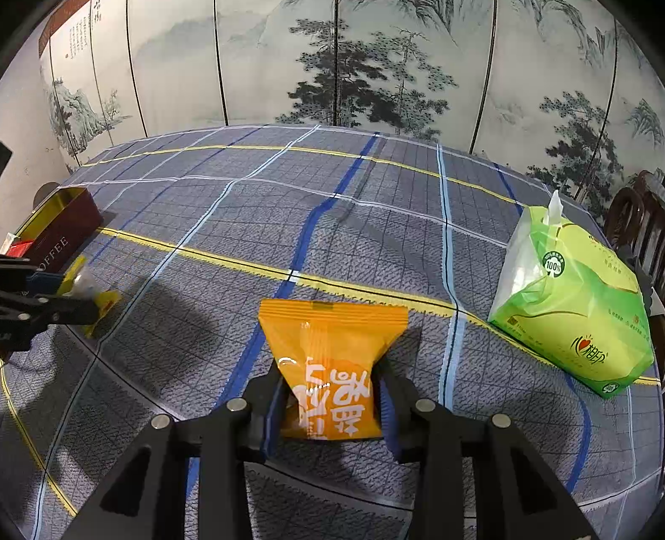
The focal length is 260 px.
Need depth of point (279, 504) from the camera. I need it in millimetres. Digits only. 74
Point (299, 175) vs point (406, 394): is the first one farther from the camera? yes
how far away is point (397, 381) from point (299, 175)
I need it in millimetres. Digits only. 237
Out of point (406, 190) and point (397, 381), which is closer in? point (397, 381)
